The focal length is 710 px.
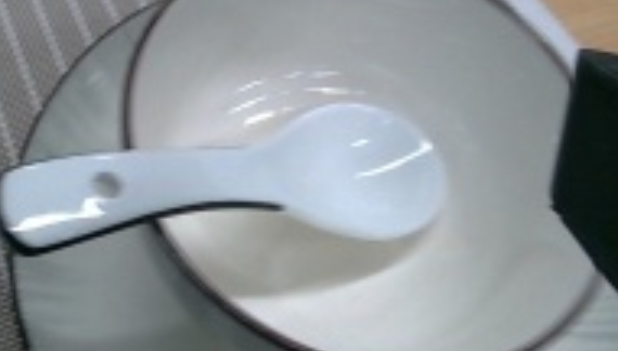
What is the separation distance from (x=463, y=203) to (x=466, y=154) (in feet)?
0.045

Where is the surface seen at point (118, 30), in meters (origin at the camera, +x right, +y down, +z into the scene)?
(-0.059, -0.045, 0.210)

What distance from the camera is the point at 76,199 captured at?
127mm

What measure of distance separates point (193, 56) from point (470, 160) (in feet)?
0.273

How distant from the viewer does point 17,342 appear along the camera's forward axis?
192 millimetres

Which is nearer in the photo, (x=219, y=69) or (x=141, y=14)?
(x=219, y=69)

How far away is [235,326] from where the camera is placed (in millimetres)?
136

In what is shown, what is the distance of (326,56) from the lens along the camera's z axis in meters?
0.206

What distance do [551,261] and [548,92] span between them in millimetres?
44

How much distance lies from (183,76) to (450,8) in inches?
2.99

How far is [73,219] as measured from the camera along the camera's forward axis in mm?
125

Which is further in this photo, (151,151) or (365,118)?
(365,118)

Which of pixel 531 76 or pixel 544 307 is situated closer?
pixel 544 307

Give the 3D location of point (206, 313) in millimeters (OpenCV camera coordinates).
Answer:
(-21, 27, 142)

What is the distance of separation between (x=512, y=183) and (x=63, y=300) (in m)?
0.122

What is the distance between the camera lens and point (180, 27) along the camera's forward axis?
0.563 feet

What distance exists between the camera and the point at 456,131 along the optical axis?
0.207 meters

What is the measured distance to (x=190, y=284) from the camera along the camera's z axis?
13.8cm

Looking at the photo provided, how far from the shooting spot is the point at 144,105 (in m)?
0.158

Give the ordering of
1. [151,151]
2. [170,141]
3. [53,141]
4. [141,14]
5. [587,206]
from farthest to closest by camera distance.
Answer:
1. [141,14]
2. [53,141]
3. [170,141]
4. [151,151]
5. [587,206]

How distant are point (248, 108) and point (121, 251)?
0.181ft

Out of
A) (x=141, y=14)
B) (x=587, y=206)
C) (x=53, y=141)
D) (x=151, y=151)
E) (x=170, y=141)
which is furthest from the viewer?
(x=141, y=14)

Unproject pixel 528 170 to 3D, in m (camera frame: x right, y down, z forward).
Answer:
(0.056, -0.002, 0.192)
